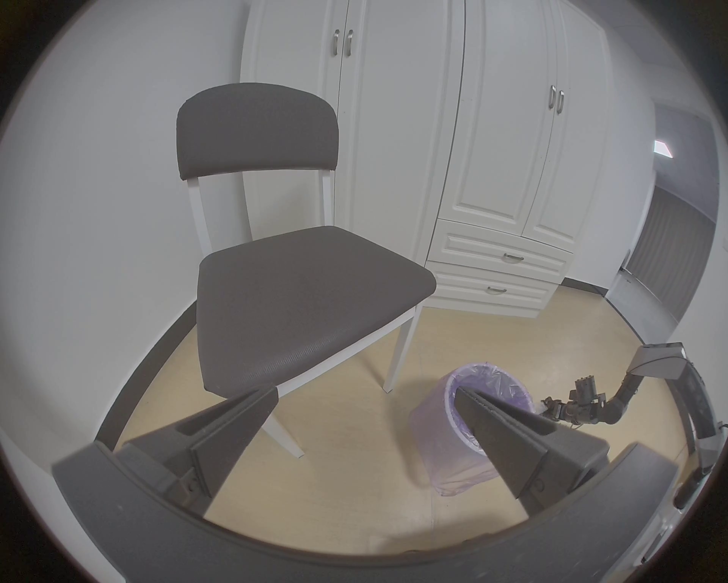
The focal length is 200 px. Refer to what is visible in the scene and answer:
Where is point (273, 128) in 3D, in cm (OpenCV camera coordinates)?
(-19.6, -36.1, 33.2)

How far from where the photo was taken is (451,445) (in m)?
0.30

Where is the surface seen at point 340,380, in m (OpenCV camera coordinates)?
(-0.076, 0.294, 0.625)

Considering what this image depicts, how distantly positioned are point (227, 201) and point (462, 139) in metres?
1.08

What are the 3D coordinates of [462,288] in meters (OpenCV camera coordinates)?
(0.476, -0.021, 0.884)

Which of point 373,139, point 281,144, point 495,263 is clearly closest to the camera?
point 281,144

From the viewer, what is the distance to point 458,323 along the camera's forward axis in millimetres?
894

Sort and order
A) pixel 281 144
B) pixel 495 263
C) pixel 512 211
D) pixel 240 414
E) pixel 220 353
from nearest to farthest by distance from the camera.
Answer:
1. pixel 240 414
2. pixel 220 353
3. pixel 281 144
4. pixel 512 211
5. pixel 495 263

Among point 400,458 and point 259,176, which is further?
point 259,176

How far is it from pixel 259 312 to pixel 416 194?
0.66 meters

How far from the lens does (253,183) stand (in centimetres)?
67.0

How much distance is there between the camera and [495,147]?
0.52 meters

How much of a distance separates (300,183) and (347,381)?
0.73 meters

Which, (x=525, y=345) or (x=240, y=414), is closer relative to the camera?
(x=240, y=414)

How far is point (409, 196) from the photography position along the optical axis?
26.43 inches

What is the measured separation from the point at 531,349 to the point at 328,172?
114.3 cm

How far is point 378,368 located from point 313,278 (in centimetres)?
48.4

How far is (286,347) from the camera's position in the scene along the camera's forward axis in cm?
20.2

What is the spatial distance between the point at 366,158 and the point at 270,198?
1.330 feet

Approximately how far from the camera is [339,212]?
73.4 cm

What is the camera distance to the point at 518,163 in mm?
530

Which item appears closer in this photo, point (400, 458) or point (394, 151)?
point (400, 458)

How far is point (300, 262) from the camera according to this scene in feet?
1.16
